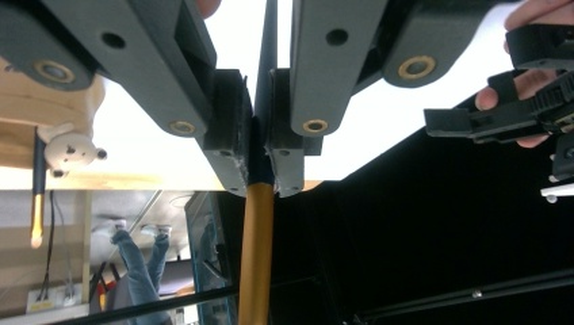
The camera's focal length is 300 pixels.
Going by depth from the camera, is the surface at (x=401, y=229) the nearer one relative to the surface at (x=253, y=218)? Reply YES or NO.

NO.

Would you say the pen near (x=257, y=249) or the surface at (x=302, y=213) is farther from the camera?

surface at (x=302, y=213)

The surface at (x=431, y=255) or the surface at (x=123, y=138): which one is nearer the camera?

surface at (x=123, y=138)

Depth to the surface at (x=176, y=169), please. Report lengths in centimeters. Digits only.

44.6

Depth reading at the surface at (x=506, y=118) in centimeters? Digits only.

22.8

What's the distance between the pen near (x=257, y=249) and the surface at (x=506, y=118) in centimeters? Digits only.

23.5

